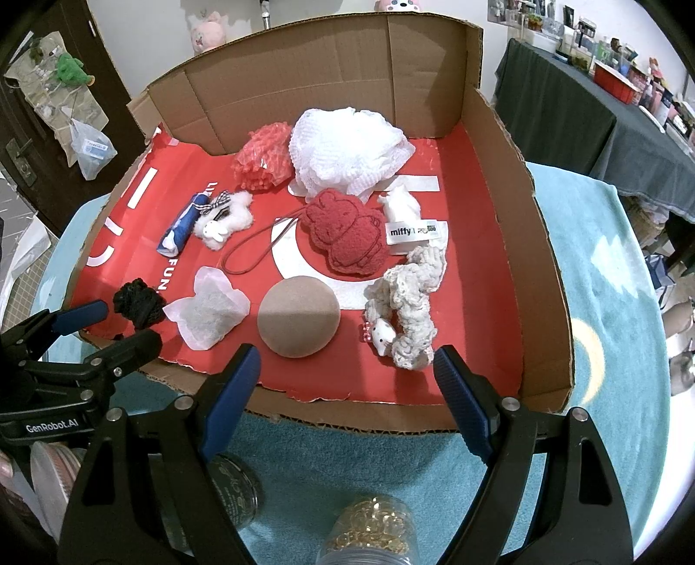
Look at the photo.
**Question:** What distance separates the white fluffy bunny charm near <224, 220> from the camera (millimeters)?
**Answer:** 204

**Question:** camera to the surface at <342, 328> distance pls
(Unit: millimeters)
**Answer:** 163

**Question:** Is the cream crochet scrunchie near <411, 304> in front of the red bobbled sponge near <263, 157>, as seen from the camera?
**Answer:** Yes.

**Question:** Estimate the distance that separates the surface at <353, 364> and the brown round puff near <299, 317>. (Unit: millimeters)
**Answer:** 44

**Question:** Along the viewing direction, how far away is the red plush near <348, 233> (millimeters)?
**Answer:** 162

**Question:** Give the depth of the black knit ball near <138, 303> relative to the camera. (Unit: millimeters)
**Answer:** 164

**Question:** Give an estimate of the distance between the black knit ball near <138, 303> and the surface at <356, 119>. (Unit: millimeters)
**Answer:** 217

